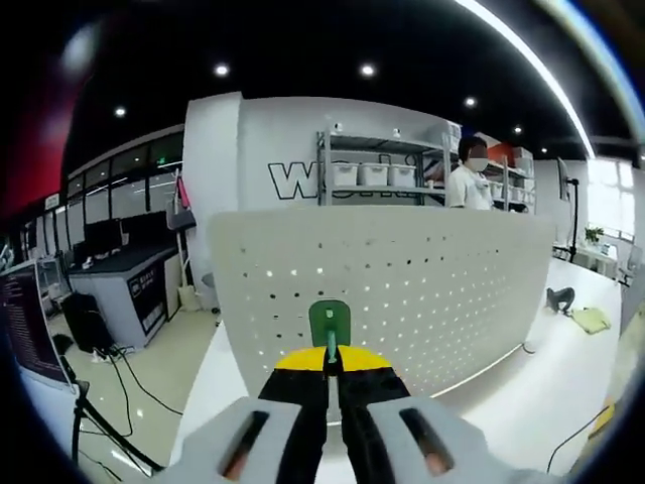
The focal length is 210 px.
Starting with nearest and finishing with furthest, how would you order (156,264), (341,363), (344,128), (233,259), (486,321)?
(341,363) → (233,259) → (486,321) → (156,264) → (344,128)

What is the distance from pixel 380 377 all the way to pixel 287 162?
2666 mm

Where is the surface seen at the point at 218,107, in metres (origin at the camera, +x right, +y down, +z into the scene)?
(-1.311, -1.668, 1.887)

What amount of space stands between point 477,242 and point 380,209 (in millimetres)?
165

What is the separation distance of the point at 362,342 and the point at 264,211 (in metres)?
0.195

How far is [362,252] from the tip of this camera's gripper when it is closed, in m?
0.115

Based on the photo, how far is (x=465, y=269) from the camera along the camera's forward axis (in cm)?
25.6

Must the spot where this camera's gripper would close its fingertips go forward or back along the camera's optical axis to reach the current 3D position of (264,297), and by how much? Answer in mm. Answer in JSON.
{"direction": "forward", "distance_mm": 91}

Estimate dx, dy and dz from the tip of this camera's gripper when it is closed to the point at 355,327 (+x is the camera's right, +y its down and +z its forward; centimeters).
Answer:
(3.5, 4.6, 11.8)

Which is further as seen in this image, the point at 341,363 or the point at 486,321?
the point at 486,321

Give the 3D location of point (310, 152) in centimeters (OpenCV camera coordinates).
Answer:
(-21.4, -117.8, 247.5)

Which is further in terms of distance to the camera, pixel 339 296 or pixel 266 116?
pixel 266 116

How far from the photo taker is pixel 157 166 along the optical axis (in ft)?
8.056

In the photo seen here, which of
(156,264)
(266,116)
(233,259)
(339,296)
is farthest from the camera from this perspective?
(266,116)

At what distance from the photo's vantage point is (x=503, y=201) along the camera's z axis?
2.607 meters

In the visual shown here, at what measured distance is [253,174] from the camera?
239.7 centimetres

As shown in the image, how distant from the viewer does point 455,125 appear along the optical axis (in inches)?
87.94

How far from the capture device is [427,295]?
25.2 centimetres

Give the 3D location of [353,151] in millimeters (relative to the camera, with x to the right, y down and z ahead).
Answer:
(329, -1243, 2570)

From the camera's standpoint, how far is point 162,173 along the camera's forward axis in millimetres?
2487

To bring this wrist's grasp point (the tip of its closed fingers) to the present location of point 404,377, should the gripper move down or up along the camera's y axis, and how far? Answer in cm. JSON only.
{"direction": "down", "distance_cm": 16.2}

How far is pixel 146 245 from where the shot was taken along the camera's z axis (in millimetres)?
2014

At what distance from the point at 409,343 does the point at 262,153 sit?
2629mm

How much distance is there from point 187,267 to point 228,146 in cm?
151.1

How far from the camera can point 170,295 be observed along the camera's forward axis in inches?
71.96

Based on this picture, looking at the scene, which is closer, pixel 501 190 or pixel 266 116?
pixel 266 116

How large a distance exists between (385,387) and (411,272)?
19.4cm
